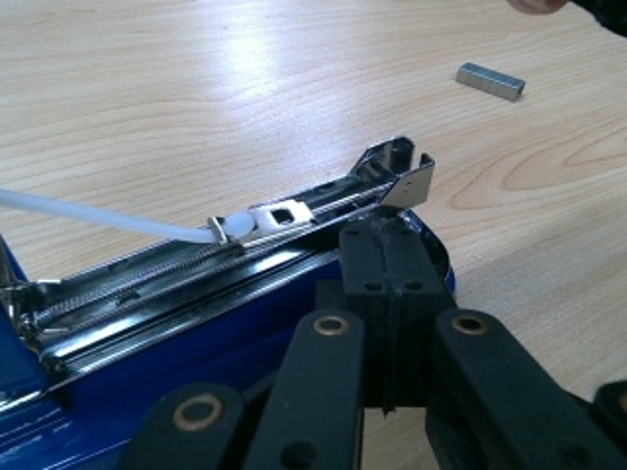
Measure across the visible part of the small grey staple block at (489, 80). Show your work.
Actual span ≈ 3.6 cm
Opposite edges: (460, 71), (521, 92)
Span in pixels = √((521 − 460)² + (92 − 71)²) = 65 px
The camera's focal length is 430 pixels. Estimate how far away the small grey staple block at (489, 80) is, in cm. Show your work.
Depth = focal length × actual span / span in pixels = 430 × 3.6 / 65 = 23.8 cm
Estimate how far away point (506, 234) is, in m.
0.156
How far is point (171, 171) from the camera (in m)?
0.172
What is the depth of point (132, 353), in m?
0.090
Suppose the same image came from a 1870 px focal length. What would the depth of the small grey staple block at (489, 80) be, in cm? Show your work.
Depth = focal length × actual span / span in pixels = 1870 × 3.6 / 65 = 103.6 cm
